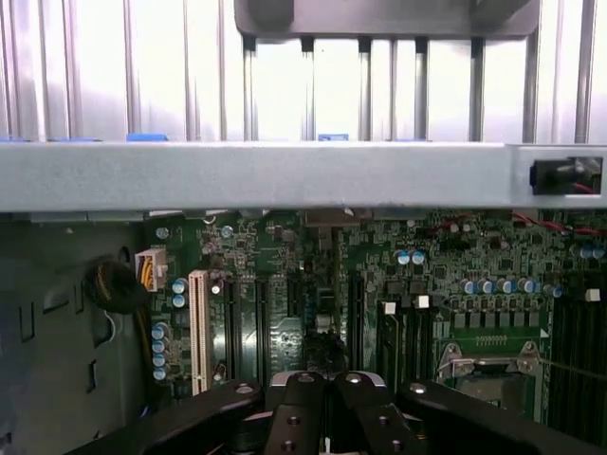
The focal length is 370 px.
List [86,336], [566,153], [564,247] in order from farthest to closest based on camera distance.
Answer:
[564,247] > [86,336] > [566,153]

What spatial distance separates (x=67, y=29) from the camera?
0.798 ft

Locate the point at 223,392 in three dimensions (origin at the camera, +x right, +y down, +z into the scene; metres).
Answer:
(-0.021, 0.042, 0.098)

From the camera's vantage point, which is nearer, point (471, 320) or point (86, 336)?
point (86, 336)

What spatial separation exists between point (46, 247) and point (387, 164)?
0.464 ft

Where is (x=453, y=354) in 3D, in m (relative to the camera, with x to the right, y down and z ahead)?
(0.104, 0.085, 0.255)

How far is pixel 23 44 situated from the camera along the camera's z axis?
0.242 m

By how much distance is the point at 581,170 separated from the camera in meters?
0.097

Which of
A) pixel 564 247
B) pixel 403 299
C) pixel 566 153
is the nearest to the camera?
pixel 566 153

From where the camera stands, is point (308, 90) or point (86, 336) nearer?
point (86, 336)

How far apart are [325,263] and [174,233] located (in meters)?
0.100

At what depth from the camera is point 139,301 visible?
19.8 cm

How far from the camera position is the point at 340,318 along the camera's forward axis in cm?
24.8

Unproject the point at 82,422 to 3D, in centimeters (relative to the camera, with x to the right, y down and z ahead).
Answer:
(-10.6, 9.2, 17.8)

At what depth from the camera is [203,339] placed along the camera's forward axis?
0.235 m

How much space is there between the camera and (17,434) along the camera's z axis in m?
0.137

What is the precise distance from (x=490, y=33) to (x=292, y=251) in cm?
20.4

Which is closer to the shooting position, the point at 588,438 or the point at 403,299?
the point at 403,299

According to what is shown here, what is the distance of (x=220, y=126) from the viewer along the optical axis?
0.834 ft

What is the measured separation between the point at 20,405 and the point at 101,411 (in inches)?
2.61

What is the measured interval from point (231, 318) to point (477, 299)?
0.543 feet

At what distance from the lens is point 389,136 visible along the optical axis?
0.262m

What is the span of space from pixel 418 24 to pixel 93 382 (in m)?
0.294
